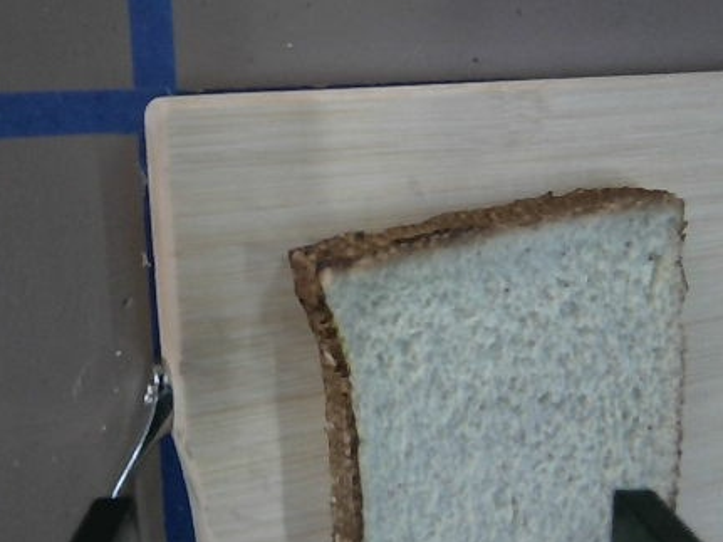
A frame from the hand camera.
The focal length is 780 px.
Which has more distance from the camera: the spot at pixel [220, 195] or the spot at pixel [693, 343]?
The spot at pixel [693, 343]
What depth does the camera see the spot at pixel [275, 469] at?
7.7in
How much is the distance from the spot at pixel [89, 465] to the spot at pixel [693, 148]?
7.4in
